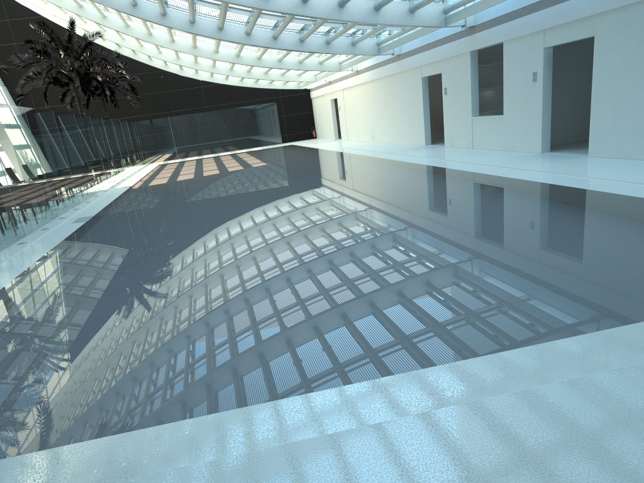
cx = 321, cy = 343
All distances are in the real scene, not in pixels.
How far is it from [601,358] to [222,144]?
36.8 m

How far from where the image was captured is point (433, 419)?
2.91 metres

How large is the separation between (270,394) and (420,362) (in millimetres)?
1016

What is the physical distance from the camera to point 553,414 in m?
2.80

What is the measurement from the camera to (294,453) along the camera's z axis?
2785mm

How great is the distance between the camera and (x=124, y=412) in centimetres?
355

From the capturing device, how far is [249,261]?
7.01 m

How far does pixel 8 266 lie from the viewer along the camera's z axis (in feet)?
28.9

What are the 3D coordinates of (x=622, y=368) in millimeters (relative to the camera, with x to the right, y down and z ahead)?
(1726, 142, 3145)

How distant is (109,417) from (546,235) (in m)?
5.08

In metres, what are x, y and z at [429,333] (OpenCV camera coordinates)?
(0.81, -0.08, 4.10)

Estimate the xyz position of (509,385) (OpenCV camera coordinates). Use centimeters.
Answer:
(109, 24, 318)

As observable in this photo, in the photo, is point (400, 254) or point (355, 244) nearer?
point (400, 254)

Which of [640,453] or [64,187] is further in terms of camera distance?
[64,187]

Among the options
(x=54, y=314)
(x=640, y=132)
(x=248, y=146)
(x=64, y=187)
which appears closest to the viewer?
(x=54, y=314)

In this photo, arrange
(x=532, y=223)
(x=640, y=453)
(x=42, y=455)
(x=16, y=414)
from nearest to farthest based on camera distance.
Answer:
(x=640, y=453) < (x=42, y=455) < (x=16, y=414) < (x=532, y=223)

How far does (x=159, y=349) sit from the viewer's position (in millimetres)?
4516

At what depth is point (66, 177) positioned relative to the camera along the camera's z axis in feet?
52.1

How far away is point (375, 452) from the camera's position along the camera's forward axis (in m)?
2.70

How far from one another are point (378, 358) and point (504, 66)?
13.1m

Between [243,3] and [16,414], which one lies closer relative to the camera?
[16,414]

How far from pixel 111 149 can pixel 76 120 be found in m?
6.00

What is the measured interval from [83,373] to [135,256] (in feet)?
14.5
